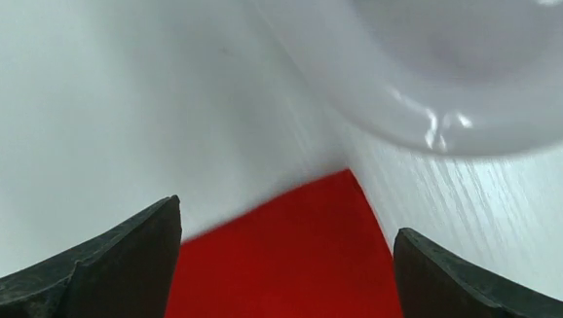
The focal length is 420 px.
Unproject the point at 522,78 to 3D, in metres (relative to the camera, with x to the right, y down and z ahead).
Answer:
(0.102, -0.034, 0.177)

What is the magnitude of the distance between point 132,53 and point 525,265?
0.206 m

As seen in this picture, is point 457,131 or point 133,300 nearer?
point 133,300

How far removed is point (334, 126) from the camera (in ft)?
0.615

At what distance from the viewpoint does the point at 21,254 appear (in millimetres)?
213

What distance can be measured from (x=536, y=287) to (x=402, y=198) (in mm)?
81

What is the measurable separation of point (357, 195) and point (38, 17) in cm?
16.0

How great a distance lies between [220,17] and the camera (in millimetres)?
181

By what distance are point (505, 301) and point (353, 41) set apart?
127 millimetres

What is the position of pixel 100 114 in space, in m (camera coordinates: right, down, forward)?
(-0.082, -0.020, 0.194)

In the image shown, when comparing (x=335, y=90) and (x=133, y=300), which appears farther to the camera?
(x=335, y=90)

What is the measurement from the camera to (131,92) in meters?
0.191

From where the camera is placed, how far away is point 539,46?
174 millimetres

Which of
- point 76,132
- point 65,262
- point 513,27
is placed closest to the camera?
point 65,262

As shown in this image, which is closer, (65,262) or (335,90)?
(65,262)

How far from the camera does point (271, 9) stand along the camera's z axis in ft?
0.586

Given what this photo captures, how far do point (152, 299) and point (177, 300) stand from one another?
98 millimetres

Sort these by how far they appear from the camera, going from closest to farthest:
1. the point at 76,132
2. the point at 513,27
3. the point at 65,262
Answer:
the point at 65,262 < the point at 513,27 < the point at 76,132

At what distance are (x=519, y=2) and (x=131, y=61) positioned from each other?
0.537 ft

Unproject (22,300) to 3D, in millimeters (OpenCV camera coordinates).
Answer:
(-43, 24, 69)

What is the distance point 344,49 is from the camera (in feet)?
0.591

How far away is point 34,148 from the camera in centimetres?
20.0

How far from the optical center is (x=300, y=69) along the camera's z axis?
183mm
